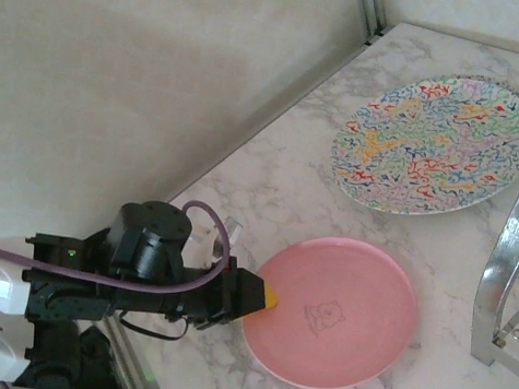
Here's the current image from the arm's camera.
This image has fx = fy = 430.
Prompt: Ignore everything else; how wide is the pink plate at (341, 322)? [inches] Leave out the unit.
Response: 7

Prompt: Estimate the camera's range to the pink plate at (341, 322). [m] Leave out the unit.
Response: 0.50

